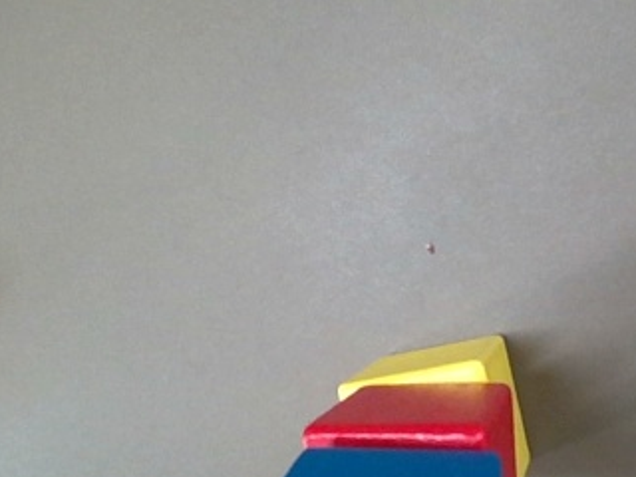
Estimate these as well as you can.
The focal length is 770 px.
* **the spot at (100,52) distance from viewpoint:** 33 centimeters
* **estimated depth of the spot at (330,211):** 30 centimeters
* **the spot at (62,203) depth (from camera):** 34 centimeters
* **3D dist the spot at (62,203) to the spot at (56,420):** 9 centimeters
* **the spot at (420,428) distance from viewpoint:** 19 centimeters
* **the spot at (126,348) z distance from camera:** 33 centimeters
